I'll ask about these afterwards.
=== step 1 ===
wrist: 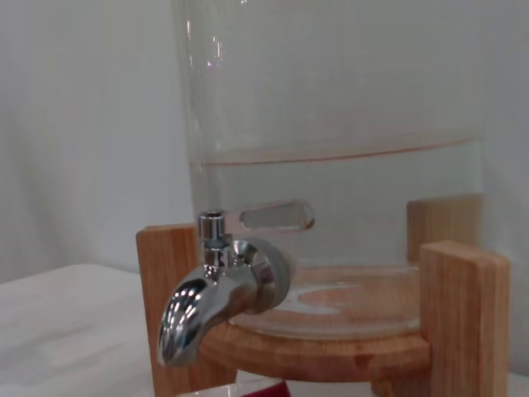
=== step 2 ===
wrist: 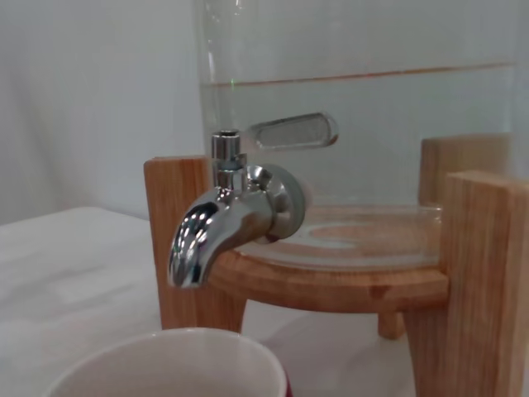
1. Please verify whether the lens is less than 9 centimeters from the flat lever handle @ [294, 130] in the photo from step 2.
No.
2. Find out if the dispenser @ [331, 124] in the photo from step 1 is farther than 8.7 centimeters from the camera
Yes.
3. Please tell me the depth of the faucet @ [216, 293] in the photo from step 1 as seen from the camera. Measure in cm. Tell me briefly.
Somewhere near 19.3 centimeters.
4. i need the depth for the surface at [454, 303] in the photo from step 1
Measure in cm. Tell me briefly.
The camera is 19.0 centimeters from the surface at [454, 303] in the photo from step 1.
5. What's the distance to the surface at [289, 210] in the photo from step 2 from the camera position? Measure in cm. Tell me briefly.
20.3 centimeters.
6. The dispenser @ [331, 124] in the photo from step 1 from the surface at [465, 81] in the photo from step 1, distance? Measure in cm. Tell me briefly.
My estimate is 17.9 centimeters.
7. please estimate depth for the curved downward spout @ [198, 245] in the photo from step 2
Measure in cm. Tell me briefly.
The camera is 17.7 centimeters from the curved downward spout @ [198, 245] in the photo from step 2.
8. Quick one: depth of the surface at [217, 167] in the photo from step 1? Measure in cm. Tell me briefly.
Estimated at 22.3 centimeters.
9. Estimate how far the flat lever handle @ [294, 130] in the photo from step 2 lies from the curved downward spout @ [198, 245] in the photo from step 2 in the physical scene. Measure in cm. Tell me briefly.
Roughly 5.3 centimeters in a straight line.
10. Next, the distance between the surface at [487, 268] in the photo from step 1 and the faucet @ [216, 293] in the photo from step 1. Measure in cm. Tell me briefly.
It's about 9.9 centimeters.
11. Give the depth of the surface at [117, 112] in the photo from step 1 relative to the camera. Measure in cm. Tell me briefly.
I'd say 63.1 centimeters.
